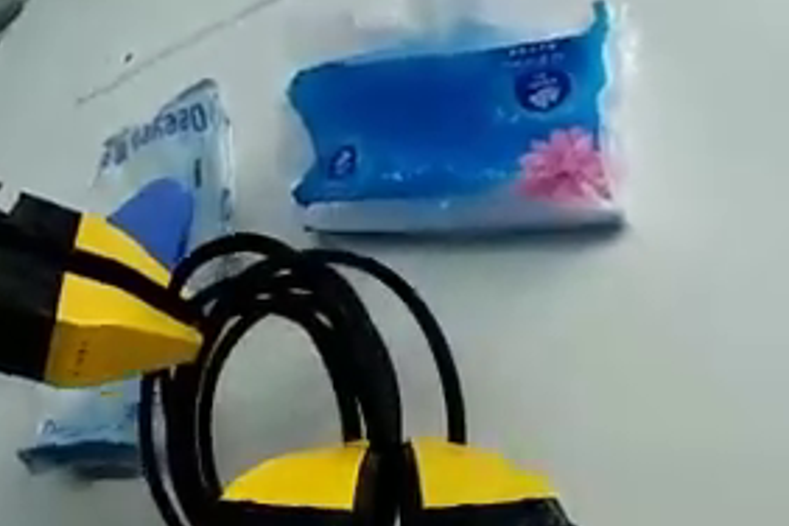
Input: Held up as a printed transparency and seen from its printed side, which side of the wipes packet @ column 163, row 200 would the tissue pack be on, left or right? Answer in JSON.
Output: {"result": "right"}
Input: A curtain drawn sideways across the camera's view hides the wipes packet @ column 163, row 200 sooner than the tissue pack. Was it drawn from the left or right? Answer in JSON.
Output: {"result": "left"}
